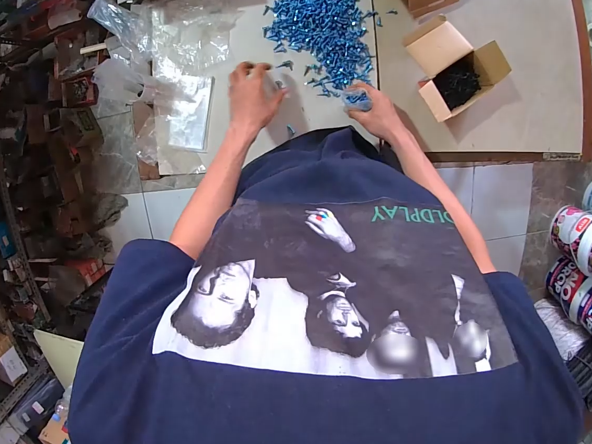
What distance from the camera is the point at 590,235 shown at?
112.5 cm

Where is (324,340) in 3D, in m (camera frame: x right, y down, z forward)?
(0.018, 0.075, 0.192)

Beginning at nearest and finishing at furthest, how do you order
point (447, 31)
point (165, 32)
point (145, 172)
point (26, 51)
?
point (447, 31)
point (165, 32)
point (145, 172)
point (26, 51)

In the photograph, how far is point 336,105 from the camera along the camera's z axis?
598 mm

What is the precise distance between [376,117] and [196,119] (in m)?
0.360

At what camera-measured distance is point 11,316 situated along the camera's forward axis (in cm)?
124.2

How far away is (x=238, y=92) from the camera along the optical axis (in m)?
0.506

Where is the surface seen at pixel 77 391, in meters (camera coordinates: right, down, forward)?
(-0.146, 0.120, 0.159)

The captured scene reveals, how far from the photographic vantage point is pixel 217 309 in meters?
0.209

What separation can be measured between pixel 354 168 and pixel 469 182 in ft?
4.275

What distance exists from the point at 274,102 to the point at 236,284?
1.317ft

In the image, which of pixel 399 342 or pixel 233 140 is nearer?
pixel 399 342

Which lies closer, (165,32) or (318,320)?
(318,320)

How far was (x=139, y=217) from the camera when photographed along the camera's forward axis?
1.517 metres

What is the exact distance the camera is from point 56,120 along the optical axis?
1234mm

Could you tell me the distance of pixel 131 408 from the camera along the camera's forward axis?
0.154m

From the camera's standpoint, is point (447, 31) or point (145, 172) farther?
point (145, 172)

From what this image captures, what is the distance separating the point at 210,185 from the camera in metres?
0.448

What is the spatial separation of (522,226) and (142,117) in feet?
5.856

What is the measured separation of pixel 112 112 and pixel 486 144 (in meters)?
1.537

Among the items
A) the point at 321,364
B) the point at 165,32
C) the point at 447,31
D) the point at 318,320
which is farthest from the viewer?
the point at 165,32

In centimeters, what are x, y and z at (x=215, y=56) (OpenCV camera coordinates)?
(-16.1, -32.7, 56.8)

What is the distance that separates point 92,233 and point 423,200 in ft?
5.814
